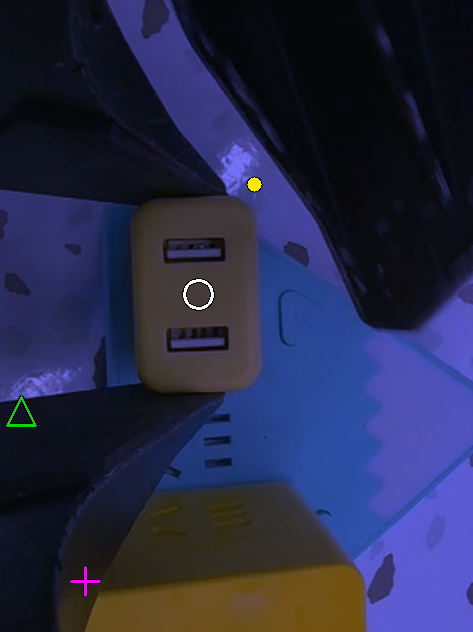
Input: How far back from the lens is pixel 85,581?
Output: 0.071 metres.
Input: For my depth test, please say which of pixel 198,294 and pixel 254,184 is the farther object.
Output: Pixel 254,184.
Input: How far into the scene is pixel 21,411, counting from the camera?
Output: 0.115 metres.
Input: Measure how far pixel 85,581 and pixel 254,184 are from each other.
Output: 0.163 metres.
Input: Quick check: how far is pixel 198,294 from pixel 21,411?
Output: 0.040 metres.
